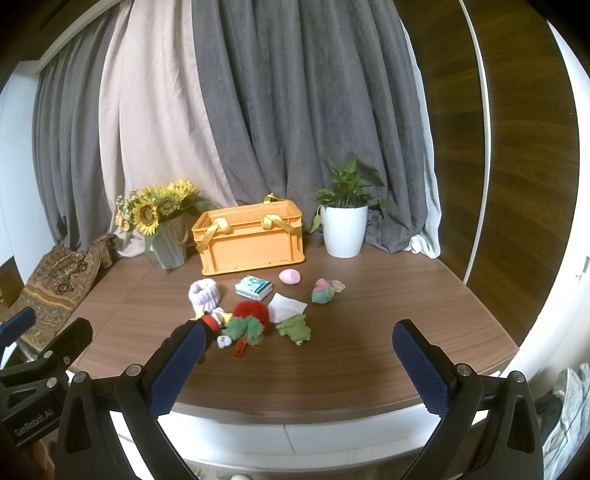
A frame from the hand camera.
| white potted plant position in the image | (345,229) |
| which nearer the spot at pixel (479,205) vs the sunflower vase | spot at pixel (479,205) |
